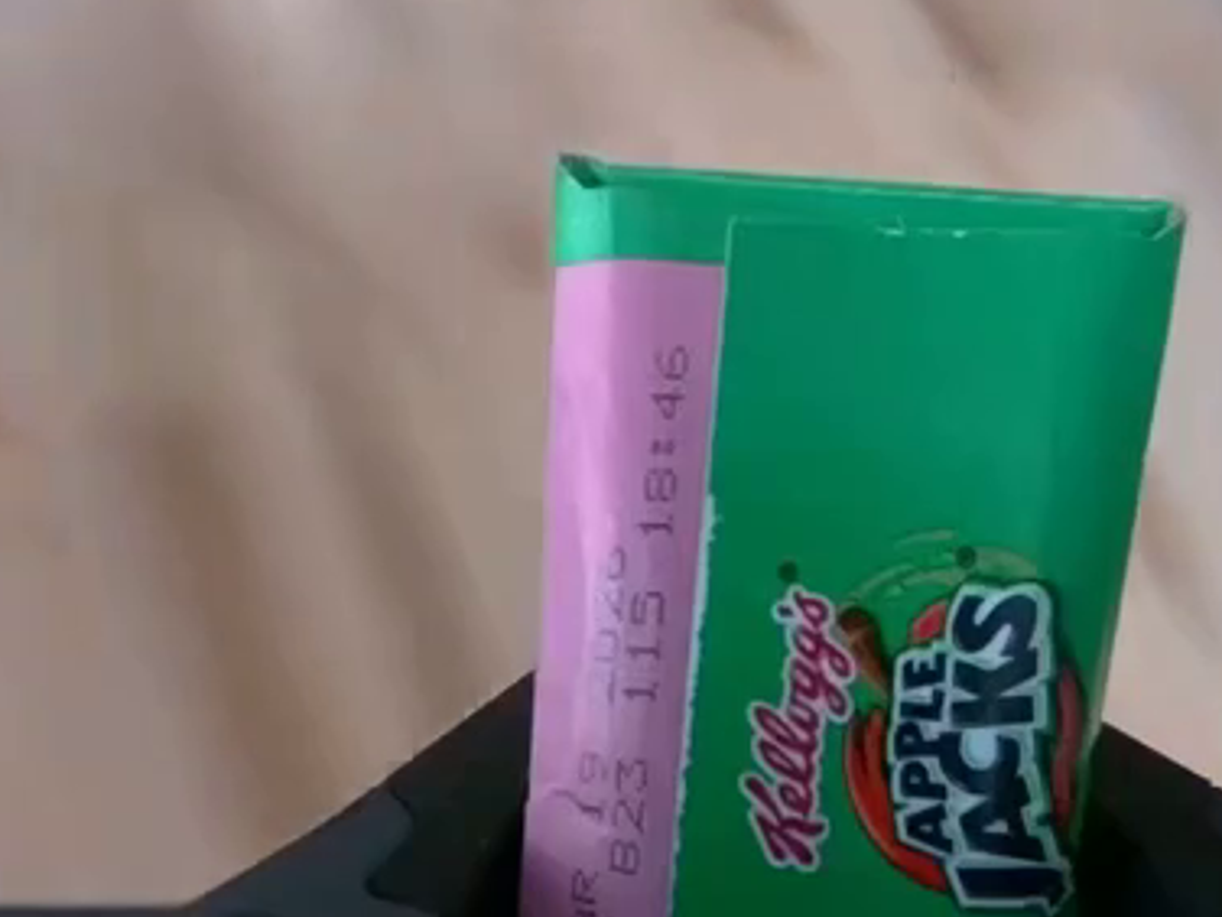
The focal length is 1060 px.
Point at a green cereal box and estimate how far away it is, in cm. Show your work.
Location: (856, 356)
Edges: (544, 627), (1101, 668)
Span in pixels = sqrt((1101 - 544)^2 + (668 - 627)^2) = 559 px
Physical span ≈ 3.6 cm
Distance = focal length * physical span / span in pixels = 1060 * 3.6 / 559 = 6.8 cm
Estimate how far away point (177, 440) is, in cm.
36.2
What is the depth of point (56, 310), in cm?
38.3
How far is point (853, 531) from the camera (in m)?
0.065
